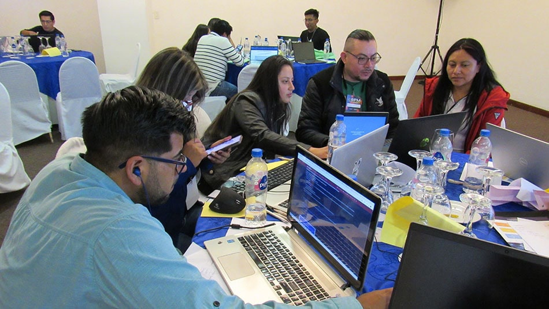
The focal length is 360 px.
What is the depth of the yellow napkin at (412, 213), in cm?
124.4
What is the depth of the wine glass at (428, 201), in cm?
129.2
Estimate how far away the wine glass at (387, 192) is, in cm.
147.1
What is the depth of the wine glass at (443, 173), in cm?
160.2
